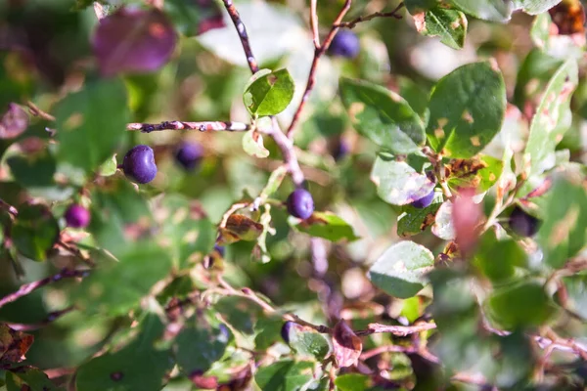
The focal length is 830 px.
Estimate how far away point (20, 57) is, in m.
0.164
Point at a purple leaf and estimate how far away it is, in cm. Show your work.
Position in the image: (133, 41)
Edge pixels: (94, 50), (174, 32)
Size in the image = sqrt((174 - 94)**2 + (50 - 32)**2) = 82 px
Actual size ~ 1.4 cm
Depth = focal length * actual size / size in the image = 830 * 1.4 / 82 = 14.2 cm
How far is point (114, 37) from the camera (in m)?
0.145
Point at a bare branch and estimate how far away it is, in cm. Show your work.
Position in the image: (190, 126)
Edge pixels: (126, 126), (249, 126)
Size in the image = 249 - 126 = 123 px
Actual size ~ 2.6 cm
Depth = focal length * actual size / size in the image = 830 * 2.6 / 123 = 17.5 cm
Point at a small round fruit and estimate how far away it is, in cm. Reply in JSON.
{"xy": [140, 164], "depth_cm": 17.5}
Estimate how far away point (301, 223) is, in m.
0.207
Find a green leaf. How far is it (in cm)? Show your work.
Position in the image: (552, 117)
Edge pixels: (533, 173), (571, 59)
Size in the image = sqrt((571 - 533)**2 + (173 - 59)**2) = 120 px
Actual size ~ 2.6 cm
Depth = focal length * actual size / size in the image = 830 * 2.6 / 120 = 18.0 cm
